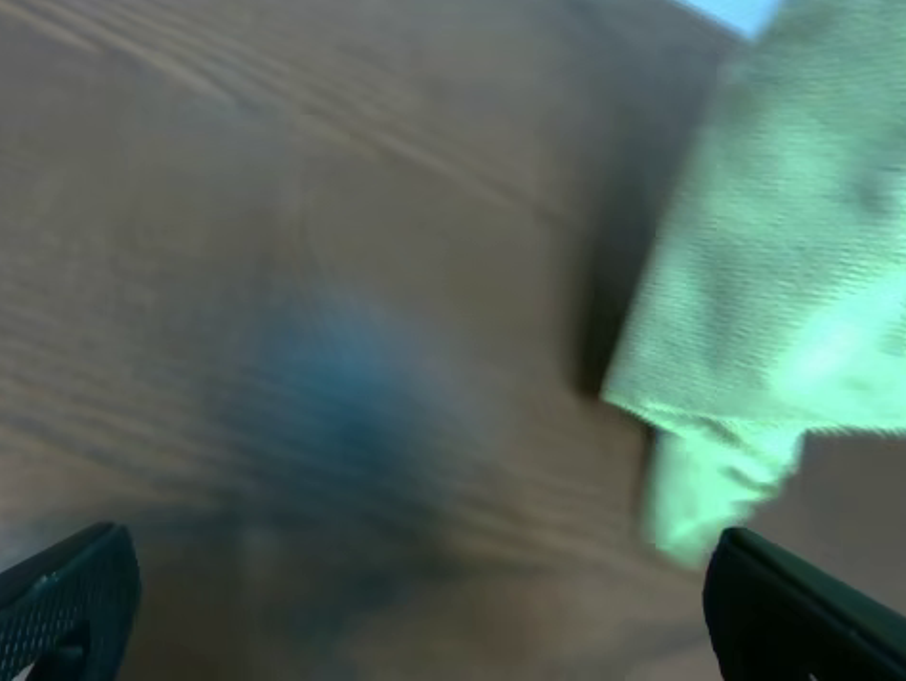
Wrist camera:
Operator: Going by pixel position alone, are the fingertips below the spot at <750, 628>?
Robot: No.
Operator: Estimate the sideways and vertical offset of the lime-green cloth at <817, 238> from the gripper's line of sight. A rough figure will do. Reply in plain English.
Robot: To line the gripper up with the lime-green cloth at <817, 238>, it should move 5 in to the right and 0 in up.
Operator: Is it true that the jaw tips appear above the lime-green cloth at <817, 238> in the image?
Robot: No.
